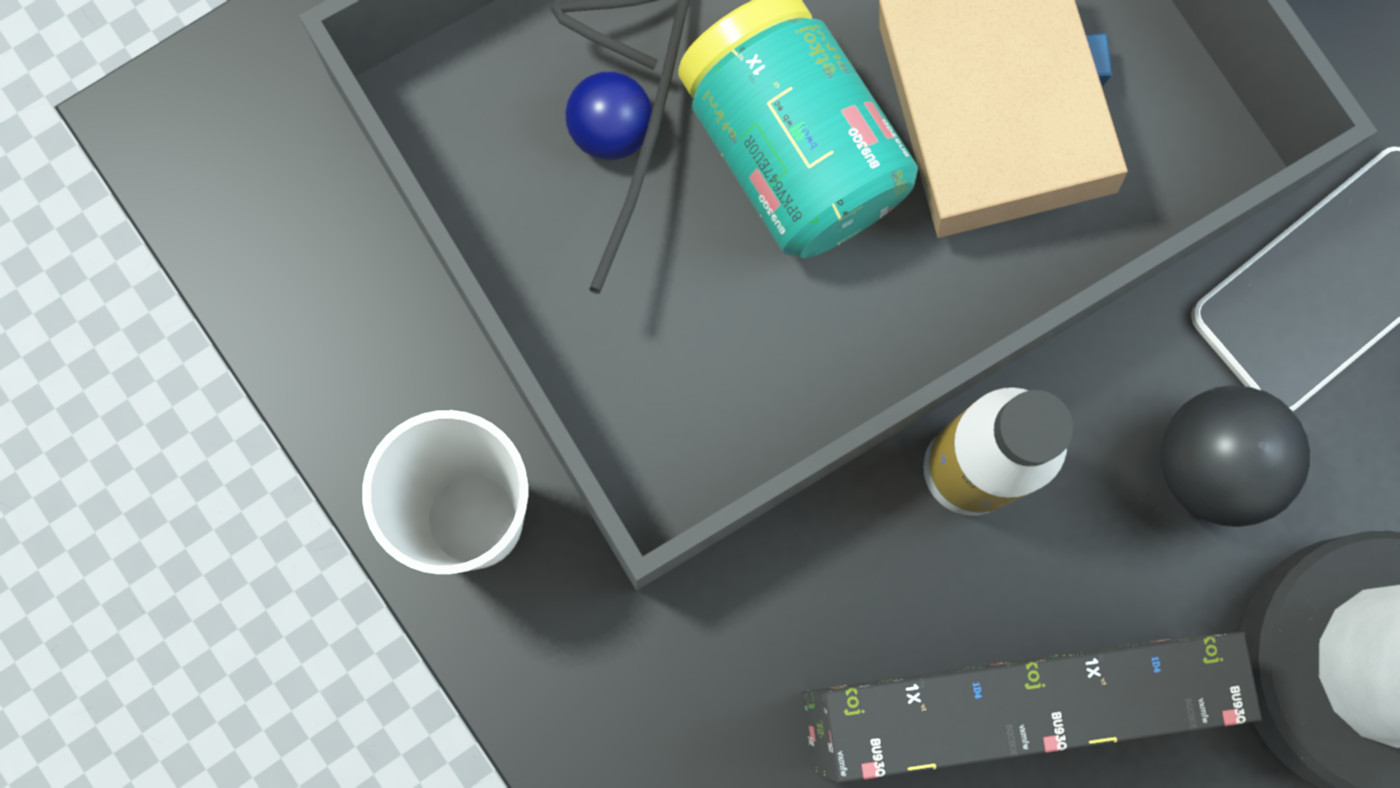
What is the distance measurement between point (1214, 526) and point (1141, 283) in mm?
125

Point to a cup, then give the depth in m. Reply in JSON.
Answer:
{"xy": [446, 493], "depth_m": 0.754}

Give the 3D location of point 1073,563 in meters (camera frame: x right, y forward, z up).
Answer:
(0.181, 0.765, -0.082)

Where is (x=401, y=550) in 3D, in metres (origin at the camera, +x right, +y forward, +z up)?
(-0.122, 0.647, -0.064)

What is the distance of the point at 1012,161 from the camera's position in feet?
2.430

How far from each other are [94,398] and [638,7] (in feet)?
2.873

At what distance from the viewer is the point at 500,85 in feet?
2.604

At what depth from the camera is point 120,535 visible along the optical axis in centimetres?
144.8

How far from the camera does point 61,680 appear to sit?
1422 millimetres

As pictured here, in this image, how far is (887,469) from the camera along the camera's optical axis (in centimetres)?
76.9

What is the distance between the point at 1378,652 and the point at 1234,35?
1.015 ft

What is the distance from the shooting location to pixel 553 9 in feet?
2.492

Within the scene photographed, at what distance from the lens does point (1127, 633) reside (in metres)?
0.760

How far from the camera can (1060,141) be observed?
0.740m

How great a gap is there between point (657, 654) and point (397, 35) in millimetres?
327

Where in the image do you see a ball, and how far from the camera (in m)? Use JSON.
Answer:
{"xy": [1235, 456], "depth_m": 0.712}

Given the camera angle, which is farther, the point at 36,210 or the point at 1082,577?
the point at 36,210

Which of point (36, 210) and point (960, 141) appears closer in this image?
point (960, 141)
